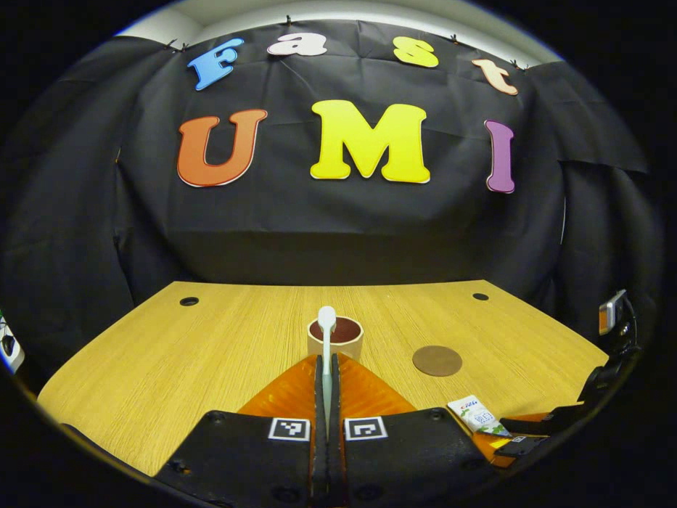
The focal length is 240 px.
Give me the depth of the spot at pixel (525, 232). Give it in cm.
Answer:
61.0 cm
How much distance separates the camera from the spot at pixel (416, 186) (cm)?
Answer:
60.1 cm
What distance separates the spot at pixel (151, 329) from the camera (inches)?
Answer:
13.1 in
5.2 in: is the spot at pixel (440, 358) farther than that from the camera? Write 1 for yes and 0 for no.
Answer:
1
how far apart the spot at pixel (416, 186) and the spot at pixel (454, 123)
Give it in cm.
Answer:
31.0 cm
